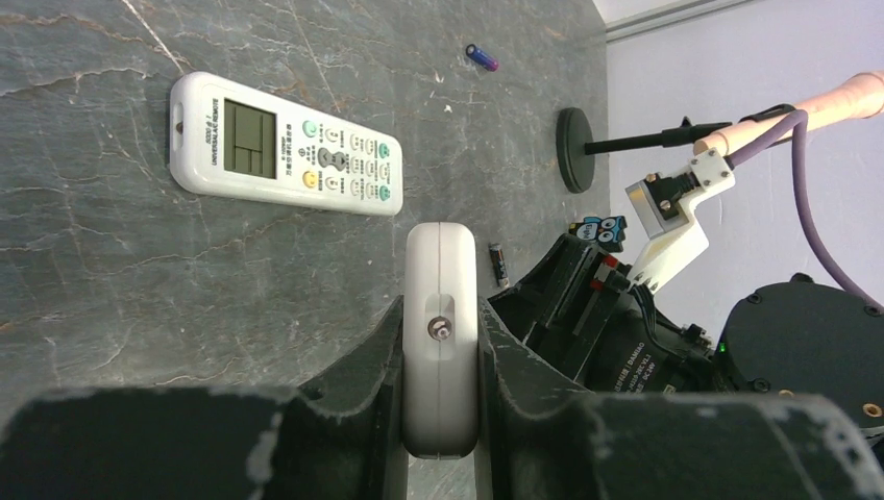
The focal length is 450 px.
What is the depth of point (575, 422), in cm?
4.1
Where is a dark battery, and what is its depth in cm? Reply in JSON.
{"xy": [495, 250], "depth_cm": 41.1}
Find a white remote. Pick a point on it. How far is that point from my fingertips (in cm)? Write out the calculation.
Where the fingertips would meet: at (442, 309), depth ≈ 14.9 cm
White remote: at (262, 150), depth ≈ 20.1 cm
Forward = object depth − fingertip depth = 20.1 − 14.9 = 5.2 cm
Right of the fingertips ≈ -8.2 cm
Down from the fingertips ≈ -6.4 cm
Total distance = √(forward² + right² + down²) = √(5.2² + (-8.2)² + (-6.4)²) = 11.6 cm
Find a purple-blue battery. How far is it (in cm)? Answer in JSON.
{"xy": [476, 54], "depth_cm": 39.5}
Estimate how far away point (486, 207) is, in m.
0.412
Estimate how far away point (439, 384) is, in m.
0.094
